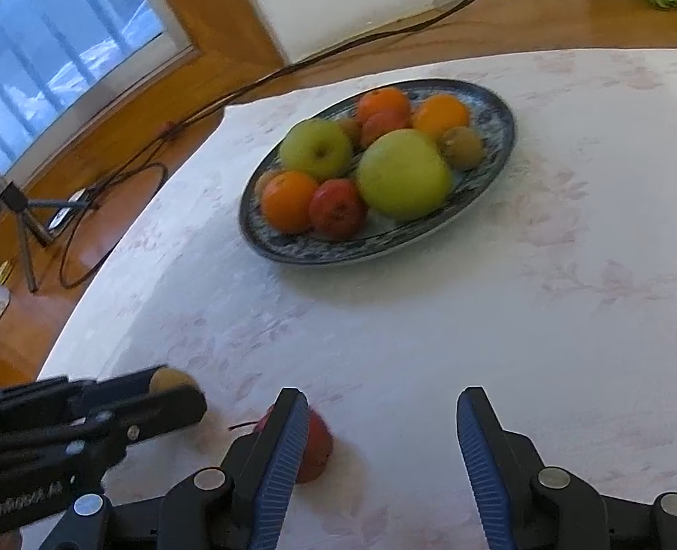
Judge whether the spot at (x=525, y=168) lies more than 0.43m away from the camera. No.
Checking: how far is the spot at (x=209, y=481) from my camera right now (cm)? Its depth is about 7.6cm.
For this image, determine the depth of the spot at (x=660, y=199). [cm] It's 15.4cm away.
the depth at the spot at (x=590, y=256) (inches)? I'd say 6.2in.
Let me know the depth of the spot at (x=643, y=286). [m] Depth: 0.136m.
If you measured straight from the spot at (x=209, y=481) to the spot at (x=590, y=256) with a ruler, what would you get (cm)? Estimated: 16.4cm.
